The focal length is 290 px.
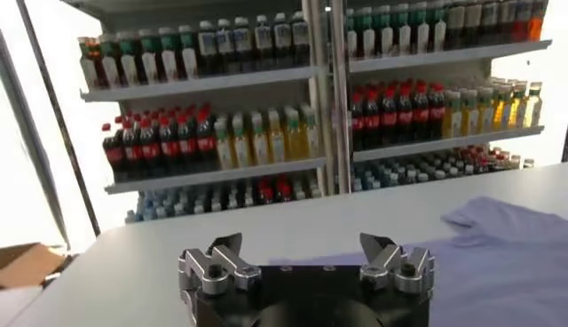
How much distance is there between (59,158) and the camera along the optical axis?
68.57 inches

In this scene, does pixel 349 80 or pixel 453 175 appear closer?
pixel 349 80

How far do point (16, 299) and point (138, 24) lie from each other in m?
1.21

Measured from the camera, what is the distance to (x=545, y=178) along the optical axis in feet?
2.15

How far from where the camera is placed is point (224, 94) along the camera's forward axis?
4.670ft

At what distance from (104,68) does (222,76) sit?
1.435 feet

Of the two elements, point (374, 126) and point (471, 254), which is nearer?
point (471, 254)

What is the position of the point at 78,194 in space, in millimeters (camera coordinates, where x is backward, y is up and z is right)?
(-1808, -161, -1281)

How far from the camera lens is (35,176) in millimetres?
1756

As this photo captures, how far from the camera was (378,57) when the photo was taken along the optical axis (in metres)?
1.17

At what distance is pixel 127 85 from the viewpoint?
1101 millimetres

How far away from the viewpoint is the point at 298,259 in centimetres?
47.8

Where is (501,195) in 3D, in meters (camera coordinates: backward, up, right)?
(-0.601, -0.057, 0.451)

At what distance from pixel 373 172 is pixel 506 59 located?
0.91 metres

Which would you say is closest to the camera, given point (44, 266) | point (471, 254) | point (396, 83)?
point (471, 254)

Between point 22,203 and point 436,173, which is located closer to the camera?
point 436,173

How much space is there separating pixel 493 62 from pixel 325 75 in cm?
104.4

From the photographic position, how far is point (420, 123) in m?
1.22

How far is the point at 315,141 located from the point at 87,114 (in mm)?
1337

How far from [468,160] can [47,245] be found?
245.6cm

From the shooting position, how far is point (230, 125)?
3.966 feet

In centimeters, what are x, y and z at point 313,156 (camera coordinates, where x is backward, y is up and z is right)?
(-120.6, 4.7, 12.2)

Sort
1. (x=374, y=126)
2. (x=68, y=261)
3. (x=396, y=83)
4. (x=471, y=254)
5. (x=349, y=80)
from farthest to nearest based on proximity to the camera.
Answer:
(x=68, y=261) > (x=396, y=83) > (x=374, y=126) > (x=349, y=80) > (x=471, y=254)
